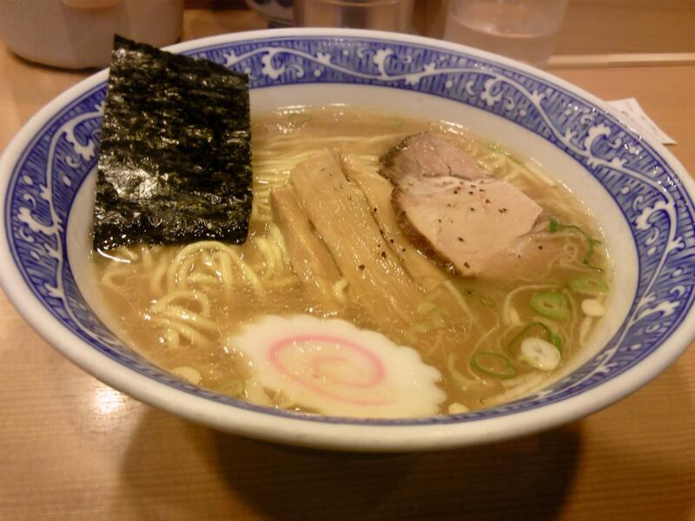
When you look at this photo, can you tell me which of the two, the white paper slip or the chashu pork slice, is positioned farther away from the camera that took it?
white paper slip
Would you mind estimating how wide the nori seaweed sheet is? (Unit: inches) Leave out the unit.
1.8
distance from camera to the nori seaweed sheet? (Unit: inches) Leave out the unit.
10.0
